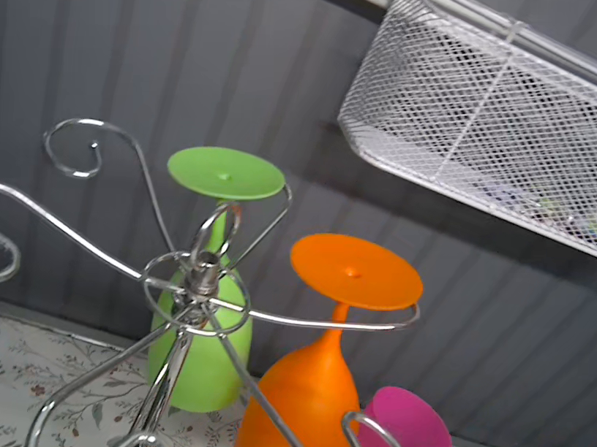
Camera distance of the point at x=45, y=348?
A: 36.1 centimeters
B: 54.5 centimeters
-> B
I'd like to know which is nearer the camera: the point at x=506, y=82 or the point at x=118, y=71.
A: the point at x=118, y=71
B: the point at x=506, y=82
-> B
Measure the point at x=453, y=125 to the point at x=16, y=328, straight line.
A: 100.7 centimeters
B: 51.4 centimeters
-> B
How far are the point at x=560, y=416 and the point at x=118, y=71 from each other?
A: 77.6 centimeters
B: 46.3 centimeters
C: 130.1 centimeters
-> A
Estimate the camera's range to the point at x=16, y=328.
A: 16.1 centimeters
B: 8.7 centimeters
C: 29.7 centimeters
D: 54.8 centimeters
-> D
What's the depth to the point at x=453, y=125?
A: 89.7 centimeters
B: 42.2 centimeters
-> B
